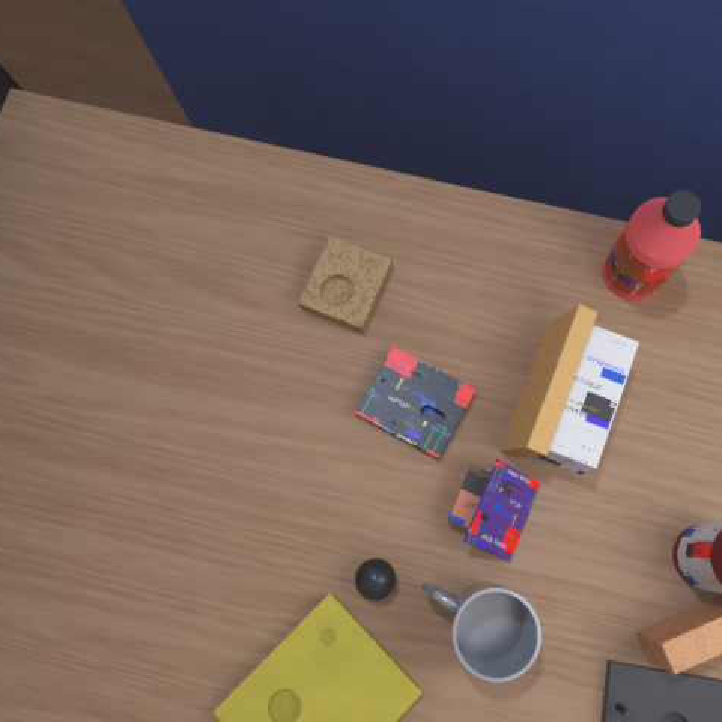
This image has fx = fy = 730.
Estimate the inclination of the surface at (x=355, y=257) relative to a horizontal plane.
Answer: 0°
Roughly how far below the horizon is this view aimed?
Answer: 75°
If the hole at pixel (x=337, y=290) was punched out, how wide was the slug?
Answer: 3.6 centimeters
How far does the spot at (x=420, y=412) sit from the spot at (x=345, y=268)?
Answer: 17.2 centimeters
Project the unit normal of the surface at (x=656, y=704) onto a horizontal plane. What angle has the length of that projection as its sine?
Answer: 0°
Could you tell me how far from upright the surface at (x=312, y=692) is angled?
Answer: 90°
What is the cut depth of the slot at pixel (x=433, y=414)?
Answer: 1.4 centimeters
